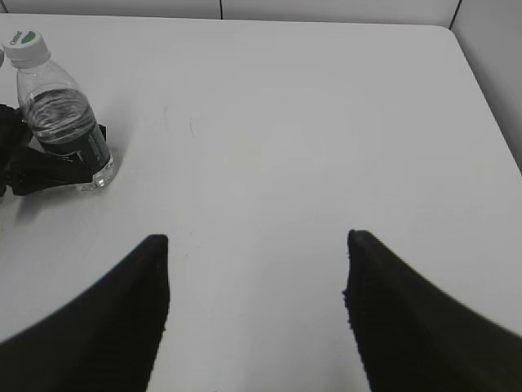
Q: With depth held fixed, what translation aligns the gripper with the white cap at (26,49)? Roughly is fine. Answer in a sentence.
A: Move 19 centimetres left and 3 centimetres up.
Q: How far forward along the approach axis does the bottle at (59,114) sit relative to the gripper's fingertips? Roughly is fine. Tell me briefly.
A: Estimated 27 centimetres.
Q: Could you work out how far sideways the hand has to go to line up with the bottle at (59,114)? Roughly is fine. Tell me briefly.
A: 18 centimetres left, more or less.
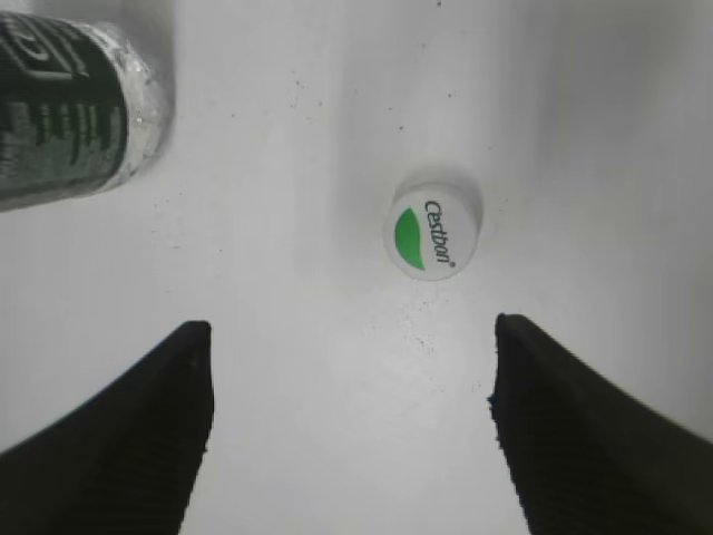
Q: With depth held fixed, what translation aligns the gripper with the bottle at (85,108)? Roughly is fine. Answer in a sentence.
A: Move 8 centimetres left and 4 centimetres up.
Q: How far forward along the approach axis does the white cap sit relative to the gripper's fingertips? Roughly is fine. Tell me briefly.
A: Estimated 6 centimetres.
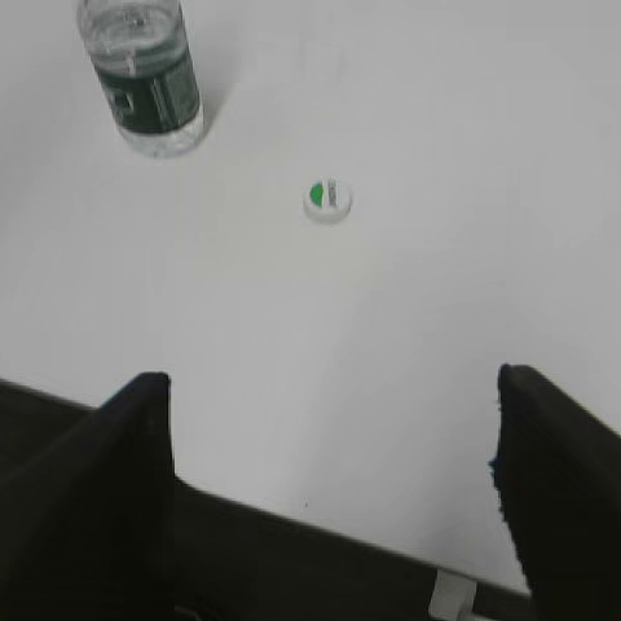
Q: With depth held fixed, what translation aligns the gripper with the bottle? Roughly is fine. Answer in a sentence.
A: Move 11 centimetres left and 5 centimetres up.
Q: How far forward along the approach axis does the bottle sit relative to the gripper's fingertips? Roughly is fine. Tell me briefly.
A: Estimated 28 centimetres.
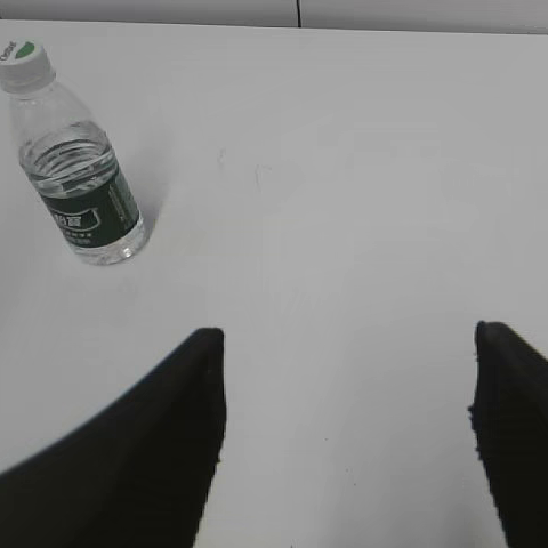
Q: With depth held fixed, what translation aligns the gripper with the white cap? Roughly is fine. Answer in a sentence.
A: Move 19 centimetres left and 3 centimetres up.
Q: How far forward along the approach axis does the bottle sit relative to the gripper's fingertips? Roughly is fine. Tell me briefly.
A: Estimated 27 centimetres.
